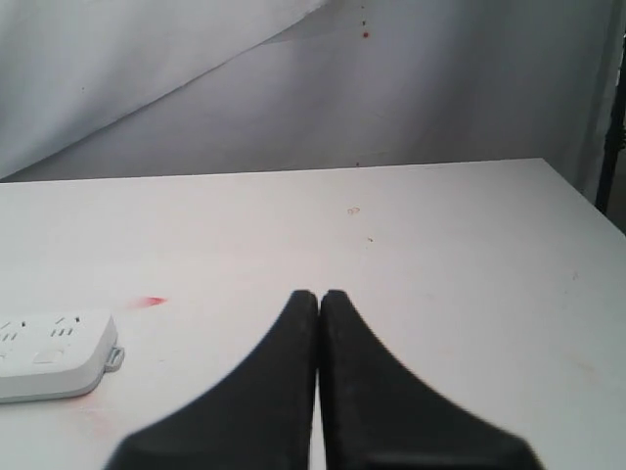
viewer distance to the point at 505,76 - 729 millimeters
viewer distance to the point at 558,402 - 301 millimeters
3D distance between the point at 199,277 and the point at 345,84 - 418 millimeters
the point at 254,100 depth from viewpoint - 736 millimeters
